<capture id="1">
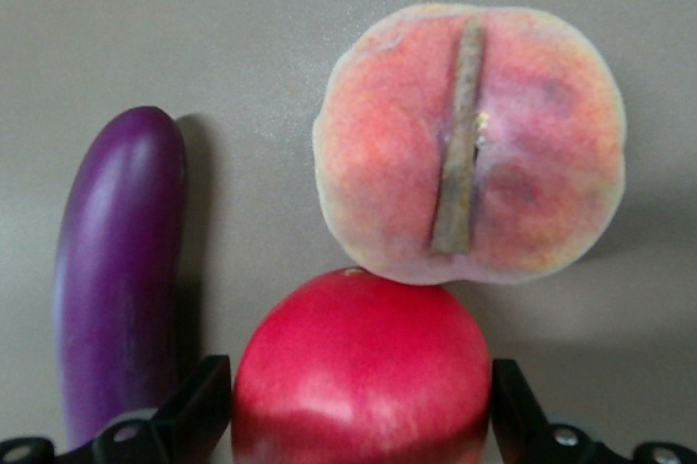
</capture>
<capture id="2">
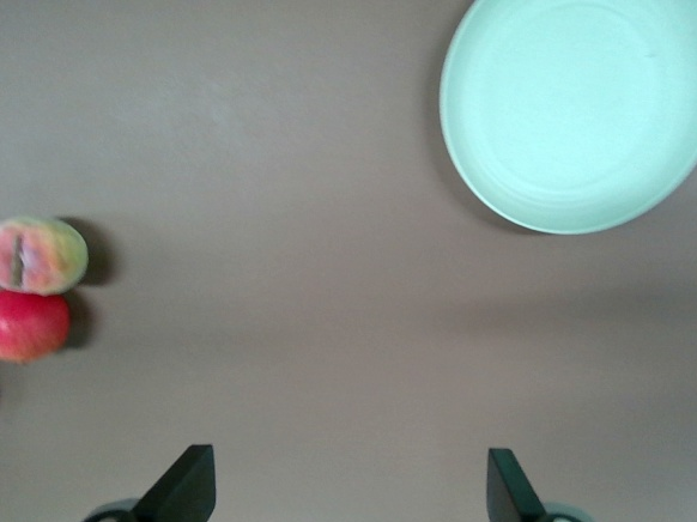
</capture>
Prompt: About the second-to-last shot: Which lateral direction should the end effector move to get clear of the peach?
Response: left

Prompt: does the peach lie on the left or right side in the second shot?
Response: left

